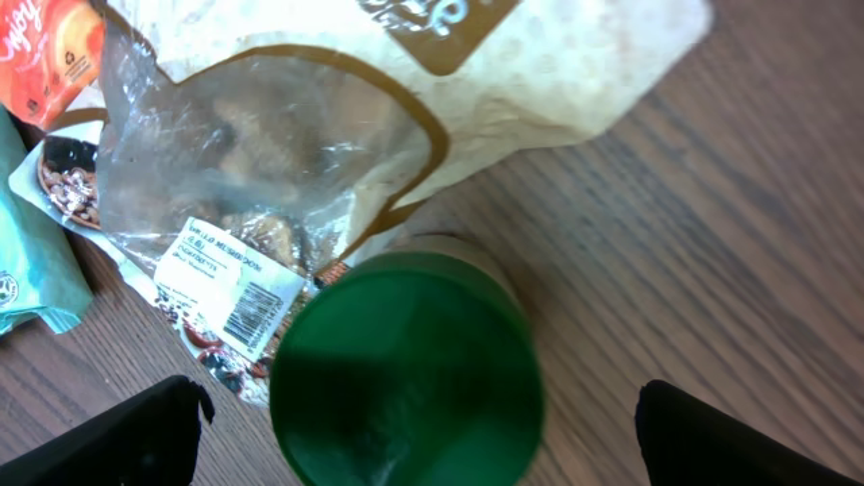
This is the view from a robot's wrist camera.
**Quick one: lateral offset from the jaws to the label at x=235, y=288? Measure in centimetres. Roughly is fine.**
7 centimetres to the left

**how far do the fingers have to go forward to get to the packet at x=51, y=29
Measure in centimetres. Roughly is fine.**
11 centimetres

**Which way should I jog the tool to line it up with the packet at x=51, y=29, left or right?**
Left

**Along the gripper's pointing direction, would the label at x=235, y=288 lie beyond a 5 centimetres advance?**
Yes

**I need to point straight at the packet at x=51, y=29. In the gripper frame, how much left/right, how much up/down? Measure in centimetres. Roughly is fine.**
14 centimetres to the left / 8 centimetres up

